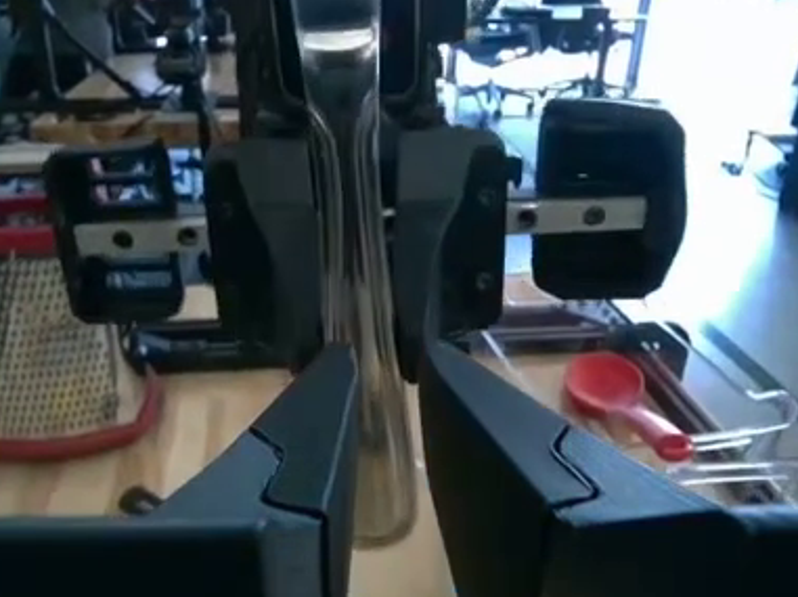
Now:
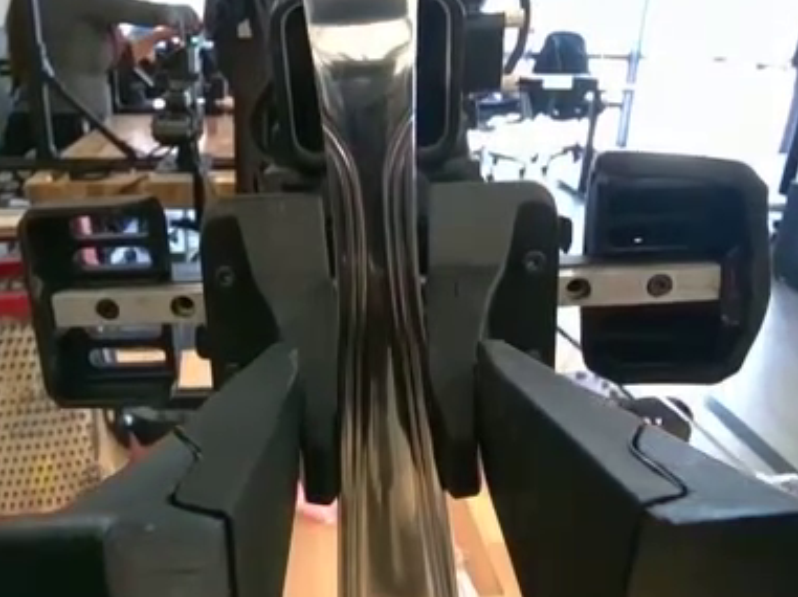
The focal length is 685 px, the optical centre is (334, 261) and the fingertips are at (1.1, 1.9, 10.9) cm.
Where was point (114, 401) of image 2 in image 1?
[127, 320]
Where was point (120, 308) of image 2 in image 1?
[133, 239]
